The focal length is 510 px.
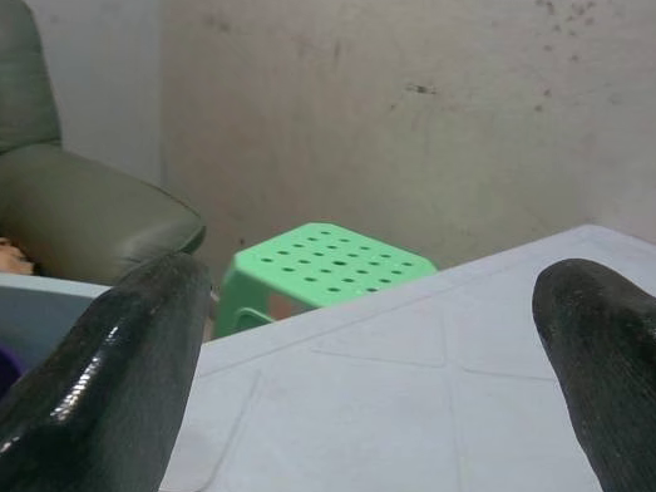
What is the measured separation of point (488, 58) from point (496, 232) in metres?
0.28

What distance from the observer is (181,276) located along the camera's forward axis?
0.09m

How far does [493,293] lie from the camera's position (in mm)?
436

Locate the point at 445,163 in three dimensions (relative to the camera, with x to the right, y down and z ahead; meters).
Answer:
(0.200, -0.139, 0.862)

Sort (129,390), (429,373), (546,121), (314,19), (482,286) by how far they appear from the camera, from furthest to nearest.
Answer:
(314,19) → (546,121) → (482,286) → (429,373) → (129,390)

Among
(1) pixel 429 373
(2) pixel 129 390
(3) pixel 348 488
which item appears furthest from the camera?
(1) pixel 429 373

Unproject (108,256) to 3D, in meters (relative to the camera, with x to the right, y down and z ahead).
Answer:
(-0.348, 0.017, 0.807)

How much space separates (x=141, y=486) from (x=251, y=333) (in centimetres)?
24.9

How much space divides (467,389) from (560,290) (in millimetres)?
231

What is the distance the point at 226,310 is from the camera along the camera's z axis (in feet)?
2.56

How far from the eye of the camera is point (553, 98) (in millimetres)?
763

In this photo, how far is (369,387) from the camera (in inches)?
11.46

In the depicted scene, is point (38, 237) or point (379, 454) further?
point (38, 237)

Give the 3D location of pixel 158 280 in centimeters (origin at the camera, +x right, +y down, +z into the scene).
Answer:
(-2.6, 0.5, 8.0)

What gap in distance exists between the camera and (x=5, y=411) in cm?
5.7

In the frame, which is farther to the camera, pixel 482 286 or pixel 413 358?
pixel 482 286

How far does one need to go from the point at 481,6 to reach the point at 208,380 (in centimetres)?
75.7

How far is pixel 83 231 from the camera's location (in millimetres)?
844

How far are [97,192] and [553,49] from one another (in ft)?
2.61

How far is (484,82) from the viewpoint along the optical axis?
0.81 meters

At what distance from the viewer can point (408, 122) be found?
0.89 metres

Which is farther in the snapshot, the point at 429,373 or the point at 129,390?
the point at 429,373

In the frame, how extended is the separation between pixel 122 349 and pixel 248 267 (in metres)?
0.69
